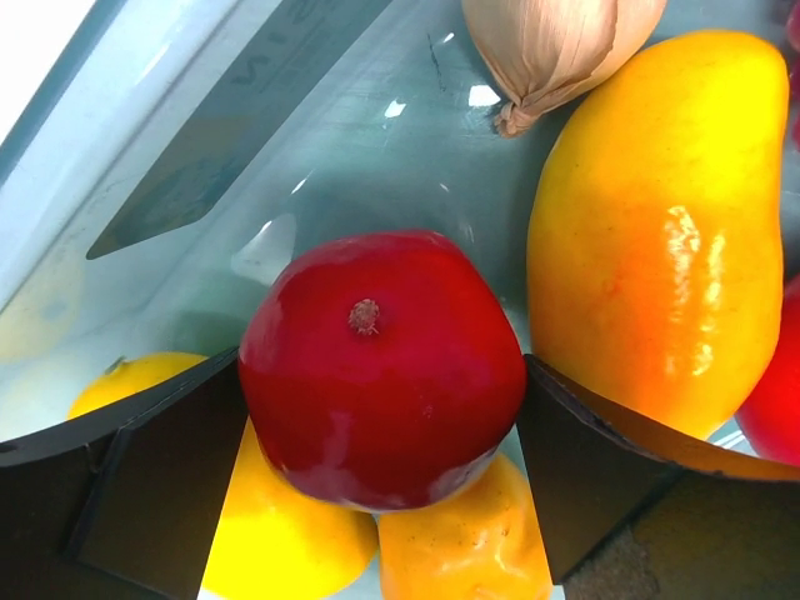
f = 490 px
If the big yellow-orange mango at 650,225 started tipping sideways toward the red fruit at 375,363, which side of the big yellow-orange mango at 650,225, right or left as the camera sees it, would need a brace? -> Left.
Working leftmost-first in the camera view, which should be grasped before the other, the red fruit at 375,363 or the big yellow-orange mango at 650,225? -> The red fruit.
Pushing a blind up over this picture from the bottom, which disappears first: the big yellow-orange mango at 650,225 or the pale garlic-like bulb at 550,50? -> The big yellow-orange mango.
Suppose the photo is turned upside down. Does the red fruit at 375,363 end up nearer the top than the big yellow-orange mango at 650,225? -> Yes.
